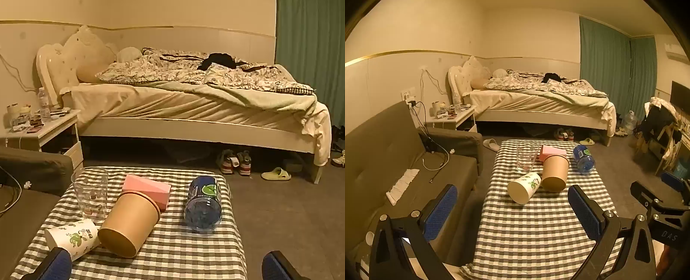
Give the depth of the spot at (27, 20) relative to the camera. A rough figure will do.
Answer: Estimated at 1.2 meters.
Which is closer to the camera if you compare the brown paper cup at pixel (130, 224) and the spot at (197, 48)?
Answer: That's the brown paper cup at pixel (130, 224).
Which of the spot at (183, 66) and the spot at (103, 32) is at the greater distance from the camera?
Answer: The spot at (103, 32) sits farther back.
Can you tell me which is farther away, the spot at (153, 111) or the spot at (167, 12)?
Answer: My answer is the spot at (167, 12).
